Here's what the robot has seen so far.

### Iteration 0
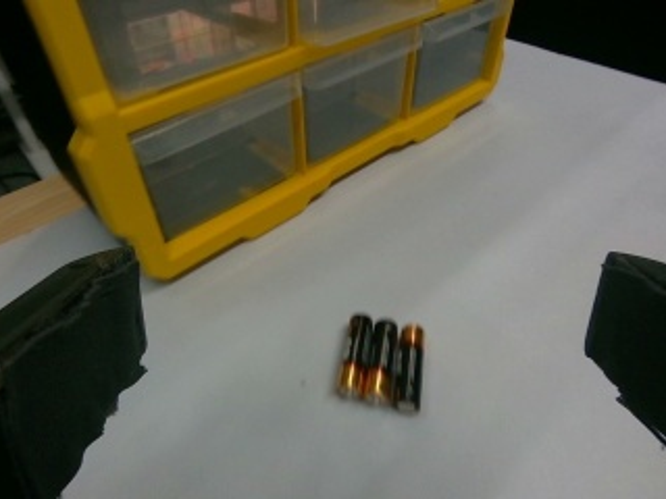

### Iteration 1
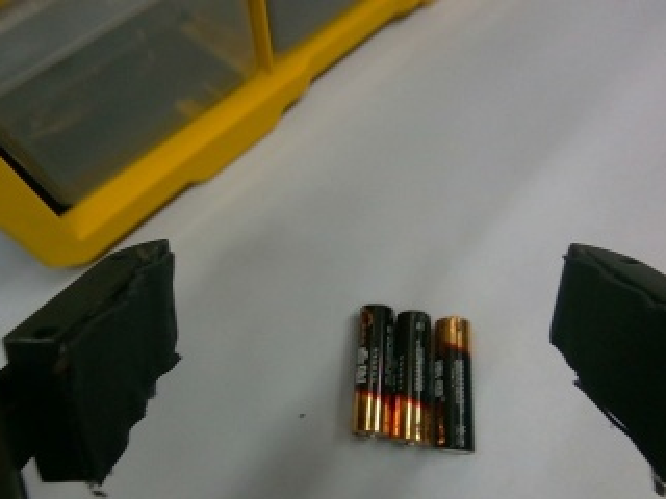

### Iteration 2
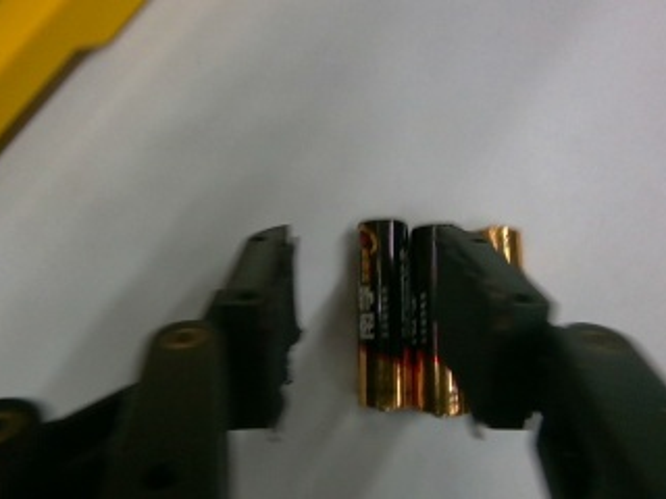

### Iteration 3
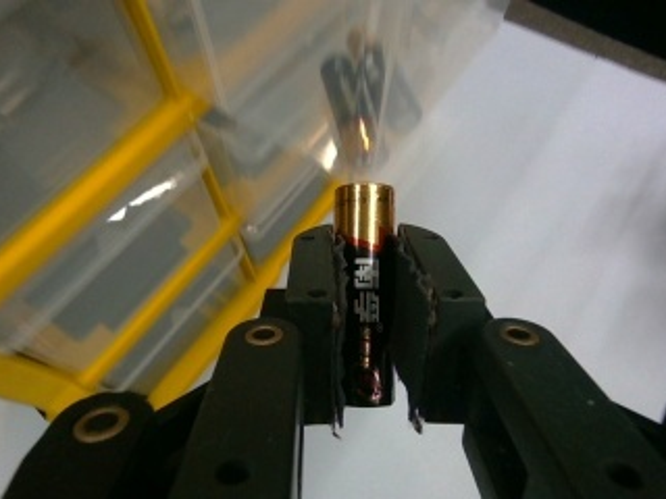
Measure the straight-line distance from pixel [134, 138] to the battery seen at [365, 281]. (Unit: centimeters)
The segment joining pixel [134, 138] and the battery seen at [365, 281] has a length of 13.3 centimetres.
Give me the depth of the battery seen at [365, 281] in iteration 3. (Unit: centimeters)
The battery seen at [365, 281] in iteration 3 has a depth from the camera of 9.1 centimetres.
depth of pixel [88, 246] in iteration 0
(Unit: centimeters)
In camera coordinates, pixel [88, 246] in iteration 0 has a depth of 32.2 centimetres.
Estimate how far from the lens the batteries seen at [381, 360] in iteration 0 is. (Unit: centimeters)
From where the picture was taken, the batteries seen at [381, 360] in iteration 0 is about 24.5 centimetres away.
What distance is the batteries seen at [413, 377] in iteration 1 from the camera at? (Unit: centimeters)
The scene depth at the batteries seen at [413, 377] in iteration 1 is 16.9 centimetres.
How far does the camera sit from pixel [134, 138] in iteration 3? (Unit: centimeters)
The scene depth at pixel [134, 138] in iteration 3 is 17.9 centimetres.
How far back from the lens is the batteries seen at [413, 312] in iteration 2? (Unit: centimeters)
The batteries seen at [413, 312] in iteration 2 lies at roughly 11.3 centimetres from the camera.
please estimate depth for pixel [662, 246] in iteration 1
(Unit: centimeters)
Seen from the camera, pixel [662, 246] in iteration 1 lies at a depth of 21.2 centimetres.
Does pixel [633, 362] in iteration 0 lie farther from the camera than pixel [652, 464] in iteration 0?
nope
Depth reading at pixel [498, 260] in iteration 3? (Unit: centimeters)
Pixel [498, 260] in iteration 3 appears at a camera distance of 39.0 centimetres.
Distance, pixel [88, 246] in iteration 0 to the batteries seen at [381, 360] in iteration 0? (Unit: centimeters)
As the crow flies, pixel [88, 246] in iteration 0 to the batteries seen at [381, 360] in iteration 0 is 22.6 centimetres.
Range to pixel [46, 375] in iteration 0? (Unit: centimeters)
The camera sees pixel [46, 375] in iteration 0 at a depth of 6.2 centimetres.
